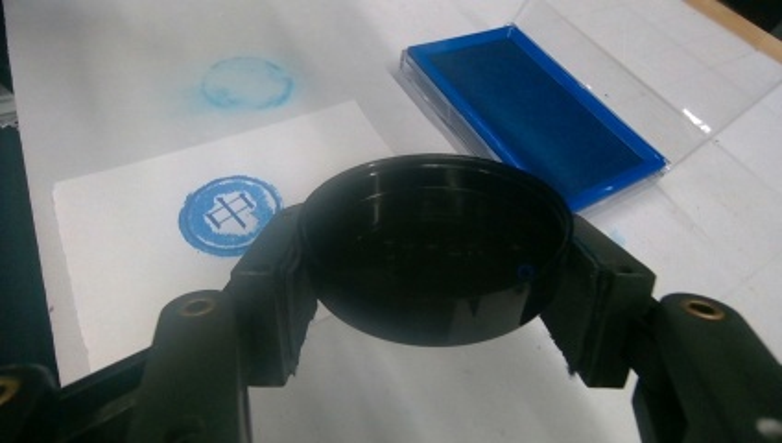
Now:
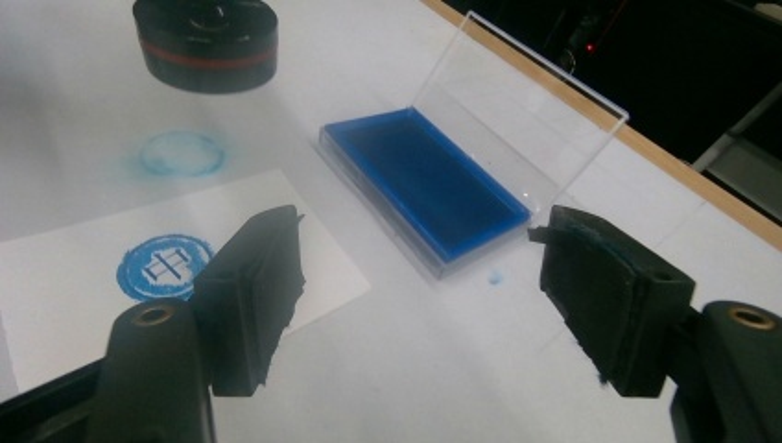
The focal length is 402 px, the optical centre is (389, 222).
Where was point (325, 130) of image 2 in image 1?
[408, 53]
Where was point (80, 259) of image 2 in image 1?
[142, 201]
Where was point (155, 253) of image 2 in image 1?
[218, 197]
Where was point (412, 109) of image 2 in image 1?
[512, 28]
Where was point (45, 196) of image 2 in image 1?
[107, 130]
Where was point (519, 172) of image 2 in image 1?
[645, 107]
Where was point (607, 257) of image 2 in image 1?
on the gripper
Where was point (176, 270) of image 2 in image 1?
[240, 217]
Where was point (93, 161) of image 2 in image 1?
[154, 91]
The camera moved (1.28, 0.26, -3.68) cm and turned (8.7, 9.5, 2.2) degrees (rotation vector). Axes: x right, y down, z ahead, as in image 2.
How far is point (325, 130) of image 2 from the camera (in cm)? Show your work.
In image 1: (408, 53)
Lens distortion: small
Without the rotation = (408, 53) rotated by (-8.7, -9.5, -2.2) degrees = (337, 121)
Disparity in x = 337 − 325 = 12 px
Pixels from centre = 337 − 389 = -52 px
Depth = (focal length × move right − pixels from centre × move ahead) / disparity = (402 × 1.28 − (-52) × (-3.68)) / 12 = (514.56 − 191.36) / 12 = 323.2 / 12 = 26.9 cm
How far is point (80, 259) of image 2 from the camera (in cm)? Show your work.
In image 1: (142, 201)
Lens distortion: small
Without the rotation = (142, 201) rotated by (-8.7, -9.5, -2.2) degrees = (37, 276)
Disparity in x = 37 − 80 = -43 px
Pixels from centre = 37 − 389 = -352 px
Depth = (focal length × move right − pixels from centre × move ahead) / disparity = (402 × 1.28 − (-352) × (-3.68)) / (-43) = (514.56 − 1295.36) / (-43) = -780.8 / (-43) = 18.2 cm
